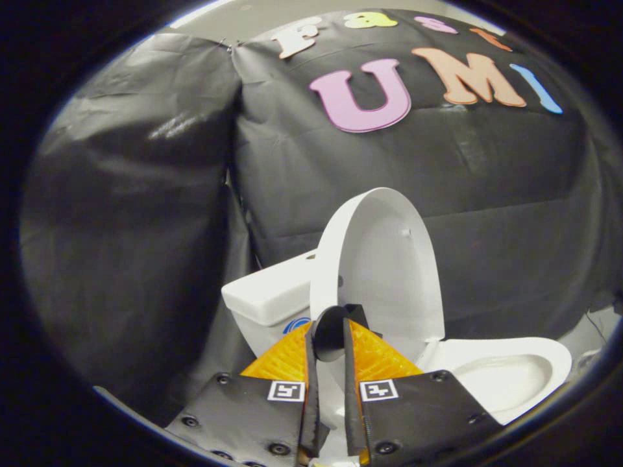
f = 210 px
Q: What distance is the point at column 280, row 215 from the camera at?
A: 68.5 cm
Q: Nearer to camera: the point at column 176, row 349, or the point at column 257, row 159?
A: the point at column 176, row 349
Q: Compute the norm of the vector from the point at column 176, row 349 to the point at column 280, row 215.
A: 54.3 cm
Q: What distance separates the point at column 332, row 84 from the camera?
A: 52.3 cm
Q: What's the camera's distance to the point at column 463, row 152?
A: 43.1 cm
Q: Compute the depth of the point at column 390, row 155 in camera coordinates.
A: 52.5 cm
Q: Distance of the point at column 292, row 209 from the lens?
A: 66.7 cm
